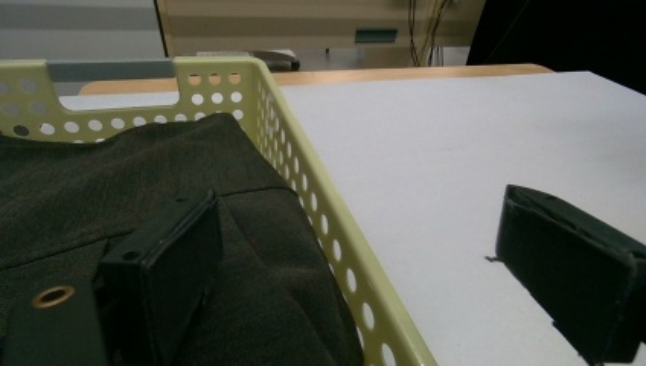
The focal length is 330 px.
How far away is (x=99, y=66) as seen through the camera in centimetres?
23.0

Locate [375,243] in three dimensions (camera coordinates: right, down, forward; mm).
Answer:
(37, 42, 233)

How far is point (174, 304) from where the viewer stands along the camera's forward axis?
6.7 centimetres

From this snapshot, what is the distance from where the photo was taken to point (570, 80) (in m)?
0.543

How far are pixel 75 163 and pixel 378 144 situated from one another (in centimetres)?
25.0

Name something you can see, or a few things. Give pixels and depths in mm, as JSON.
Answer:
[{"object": "dark cloth", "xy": [115, 183], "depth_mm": 169}]

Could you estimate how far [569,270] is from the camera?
0.239 ft

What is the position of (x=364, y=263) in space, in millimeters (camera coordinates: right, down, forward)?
(15, 28, 117)

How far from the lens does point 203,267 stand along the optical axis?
8.2 cm

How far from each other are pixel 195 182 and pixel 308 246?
0.267ft

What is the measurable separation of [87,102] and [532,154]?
0.471 meters

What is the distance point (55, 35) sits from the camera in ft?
3.629

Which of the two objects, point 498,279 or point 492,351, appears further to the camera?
point 498,279

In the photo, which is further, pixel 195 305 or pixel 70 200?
pixel 70 200

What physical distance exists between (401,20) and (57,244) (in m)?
1.643

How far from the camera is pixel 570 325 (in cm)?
7.3

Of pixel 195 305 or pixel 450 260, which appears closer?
pixel 195 305

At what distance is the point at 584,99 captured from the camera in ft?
1.574
